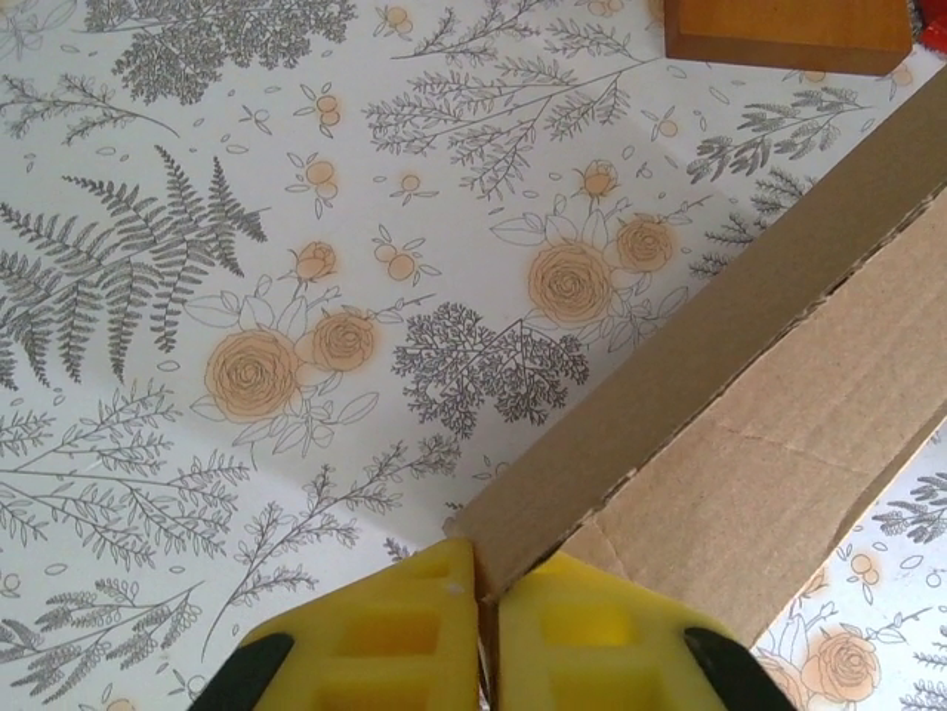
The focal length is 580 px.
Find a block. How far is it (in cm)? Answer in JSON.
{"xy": [814, 36], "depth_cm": 28.4}
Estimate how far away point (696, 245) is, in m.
0.27
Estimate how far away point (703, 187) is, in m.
0.28
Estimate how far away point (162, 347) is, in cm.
24.9
